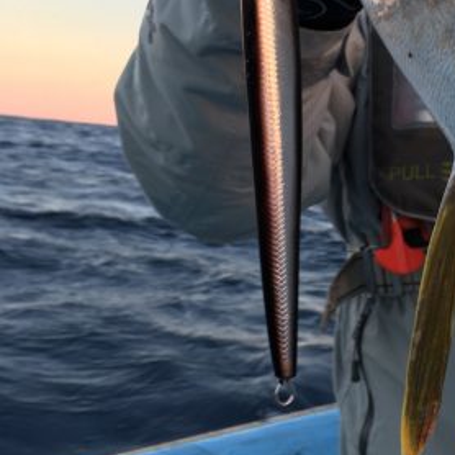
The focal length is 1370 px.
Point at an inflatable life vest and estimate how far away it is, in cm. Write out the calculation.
Location: (401, 162)
Opposite edges: (372, 28), (414, 267)
Apparent size = √((414 − 372)² + (267 − 28)²) = 243 px
Physical size ≈ 20.2 cm
Distance from the camera = focal length × physical size / apparent size = 1370 × 20.2 / 243 = 113.9 cm
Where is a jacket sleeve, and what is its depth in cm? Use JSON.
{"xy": [213, 105], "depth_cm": 100.1}
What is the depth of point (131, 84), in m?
1.07
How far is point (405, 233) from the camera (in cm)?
112.8
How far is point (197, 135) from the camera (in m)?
1.02
